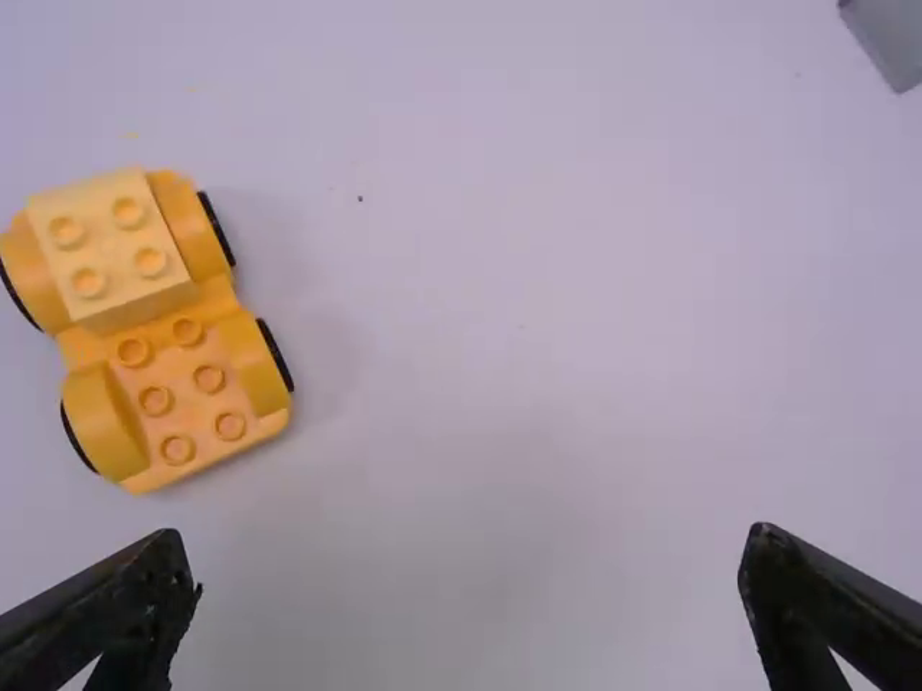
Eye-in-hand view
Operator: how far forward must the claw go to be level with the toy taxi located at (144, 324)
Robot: Depth-wise, along the approach, the toy taxi located at (144, 324) lies in front of the fingers by 3.3 inches.
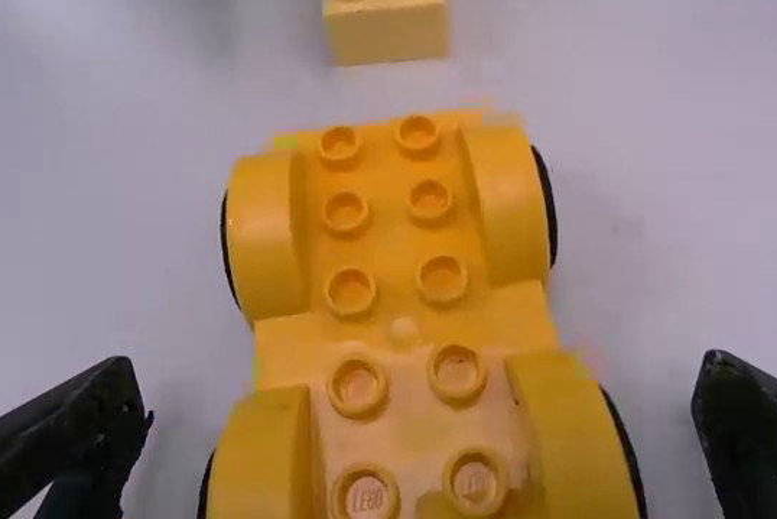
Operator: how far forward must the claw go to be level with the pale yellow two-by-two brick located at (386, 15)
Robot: Depth-wise, along the approach, the pale yellow two-by-two brick located at (386, 15) lies in front of the fingers by 3.1 inches.
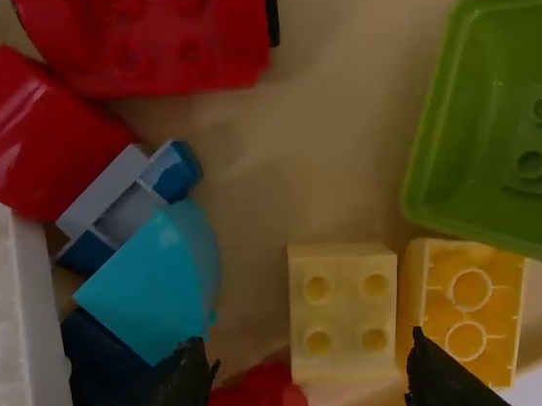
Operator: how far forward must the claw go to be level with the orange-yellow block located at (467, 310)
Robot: Depth-wise, along the approach, the orange-yellow block located at (467, 310) lies in front of the fingers by 0.8 inches.
